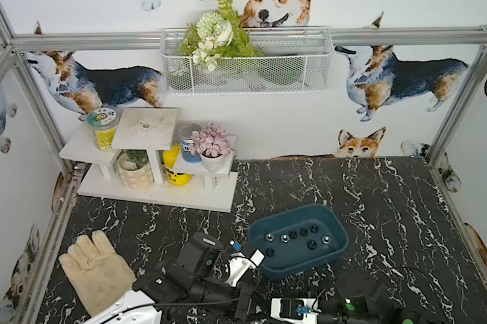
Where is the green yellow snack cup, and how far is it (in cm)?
(104, 121), 99.5 cm
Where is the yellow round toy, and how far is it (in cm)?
(170, 156), 106.5 cm
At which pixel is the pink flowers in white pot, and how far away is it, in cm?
(211, 143), 91.5 cm
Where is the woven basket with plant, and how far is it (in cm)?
(135, 171), 110.6 cm
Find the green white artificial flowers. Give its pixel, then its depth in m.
(219, 33), 0.788 m
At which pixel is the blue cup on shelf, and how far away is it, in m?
(185, 130), 0.985 m
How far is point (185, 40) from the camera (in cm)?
87.4
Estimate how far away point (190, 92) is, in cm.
92.1
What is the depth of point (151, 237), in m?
1.066
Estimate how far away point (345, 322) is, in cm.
64.4
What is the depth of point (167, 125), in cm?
101.2
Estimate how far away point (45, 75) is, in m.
1.029
